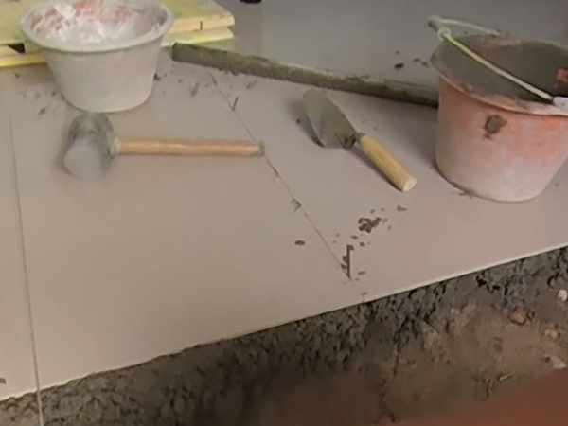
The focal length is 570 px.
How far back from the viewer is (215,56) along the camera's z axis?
3.751 feet

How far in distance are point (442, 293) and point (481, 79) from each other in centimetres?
30.2

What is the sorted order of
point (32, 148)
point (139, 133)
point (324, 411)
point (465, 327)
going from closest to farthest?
point (324, 411)
point (465, 327)
point (32, 148)
point (139, 133)

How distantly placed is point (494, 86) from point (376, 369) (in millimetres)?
417

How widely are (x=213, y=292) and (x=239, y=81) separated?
0.470m

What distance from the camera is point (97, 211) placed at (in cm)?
86.0

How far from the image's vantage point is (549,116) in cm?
78.5

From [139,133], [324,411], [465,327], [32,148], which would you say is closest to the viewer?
[324,411]

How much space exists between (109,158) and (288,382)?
1.456ft

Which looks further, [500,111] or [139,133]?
[139,133]

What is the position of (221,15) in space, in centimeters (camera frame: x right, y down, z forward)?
(-13.8, -43.4, 125.1)

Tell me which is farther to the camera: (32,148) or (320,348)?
(32,148)

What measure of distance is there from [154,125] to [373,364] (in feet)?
2.048

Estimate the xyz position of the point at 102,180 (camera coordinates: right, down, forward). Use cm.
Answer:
(-27.7, -5.0, 86.9)

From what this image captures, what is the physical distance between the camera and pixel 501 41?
0.887 metres

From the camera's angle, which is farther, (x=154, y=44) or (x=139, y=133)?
(x=139, y=133)

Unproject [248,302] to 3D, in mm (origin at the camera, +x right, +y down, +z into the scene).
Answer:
(-51, 128, 814)

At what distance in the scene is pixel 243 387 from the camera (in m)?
0.651

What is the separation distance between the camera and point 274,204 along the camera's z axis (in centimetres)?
86.8

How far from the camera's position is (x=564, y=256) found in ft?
2.811

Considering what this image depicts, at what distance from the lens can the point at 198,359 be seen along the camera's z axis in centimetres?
64.7

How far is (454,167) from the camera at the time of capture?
2.949 ft

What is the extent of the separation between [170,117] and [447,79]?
52.5 cm
